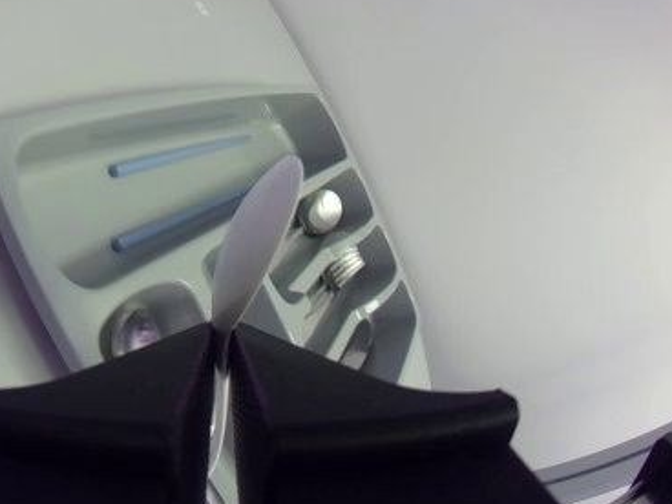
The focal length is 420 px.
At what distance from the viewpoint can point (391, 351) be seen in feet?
1.363

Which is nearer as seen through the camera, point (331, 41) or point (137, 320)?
point (137, 320)

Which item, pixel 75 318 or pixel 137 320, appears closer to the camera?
pixel 75 318

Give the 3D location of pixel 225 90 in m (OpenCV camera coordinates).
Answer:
(-0.071, -0.109, 0.258)

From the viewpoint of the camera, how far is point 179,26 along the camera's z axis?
1.069ft

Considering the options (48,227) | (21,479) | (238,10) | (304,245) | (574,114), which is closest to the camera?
(21,479)

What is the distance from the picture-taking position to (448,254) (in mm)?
691

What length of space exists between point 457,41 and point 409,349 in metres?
0.458

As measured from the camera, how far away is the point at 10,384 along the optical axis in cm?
12.4

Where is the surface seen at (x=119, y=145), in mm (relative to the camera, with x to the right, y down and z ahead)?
(-123, -62, 211)

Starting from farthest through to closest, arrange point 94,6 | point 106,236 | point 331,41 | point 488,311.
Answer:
1. point 488,311
2. point 331,41
3. point 94,6
4. point 106,236

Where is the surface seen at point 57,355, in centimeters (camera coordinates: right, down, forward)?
(-11.9, 4.9, 14.9)

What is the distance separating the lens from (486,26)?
1.787 feet

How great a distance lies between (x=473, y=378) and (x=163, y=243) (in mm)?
695

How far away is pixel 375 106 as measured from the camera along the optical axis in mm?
640

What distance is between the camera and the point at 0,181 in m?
0.116

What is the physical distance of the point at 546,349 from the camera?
0.693 m

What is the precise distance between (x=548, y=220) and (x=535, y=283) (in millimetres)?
111

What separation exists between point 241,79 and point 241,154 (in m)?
0.109

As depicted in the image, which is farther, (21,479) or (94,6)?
(94,6)

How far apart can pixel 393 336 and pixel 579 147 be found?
1.417 ft

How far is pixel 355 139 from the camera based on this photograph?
666 millimetres

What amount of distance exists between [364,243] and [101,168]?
296mm
